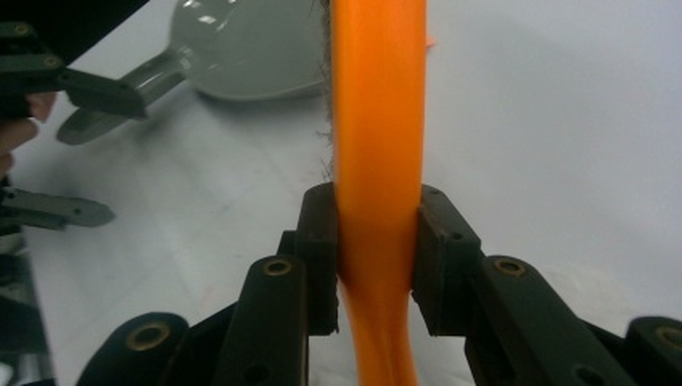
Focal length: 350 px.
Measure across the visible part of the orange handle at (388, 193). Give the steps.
True size ≈ 2.1 cm
Endpoints: (336, 193), (419, 193)
Apparent size = 419 - 336 = 83 px
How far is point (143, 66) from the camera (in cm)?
22.9
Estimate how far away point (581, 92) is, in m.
0.181
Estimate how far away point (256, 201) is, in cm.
22.3
